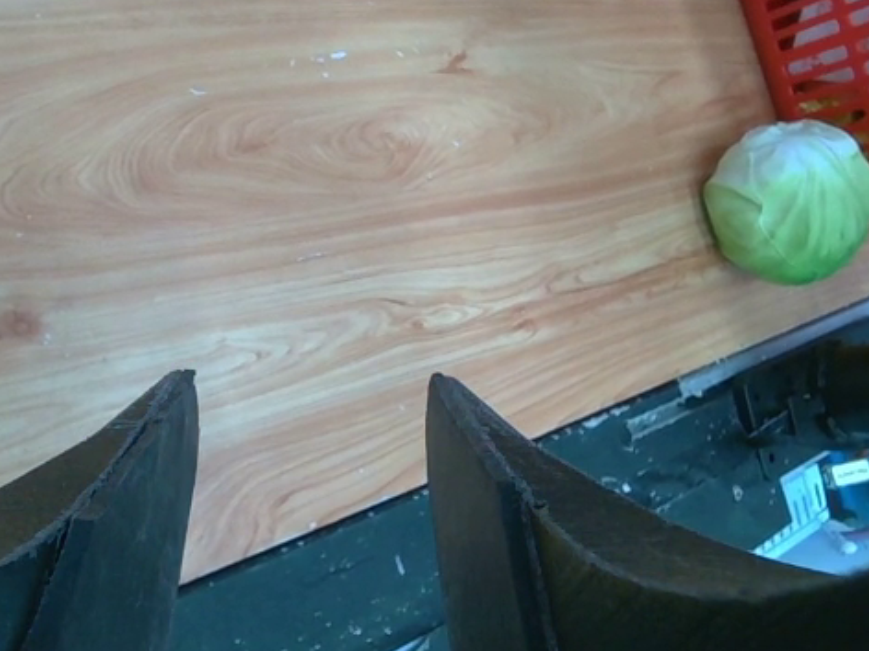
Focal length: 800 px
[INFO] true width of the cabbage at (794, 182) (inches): 4
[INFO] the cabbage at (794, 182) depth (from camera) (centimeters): 45
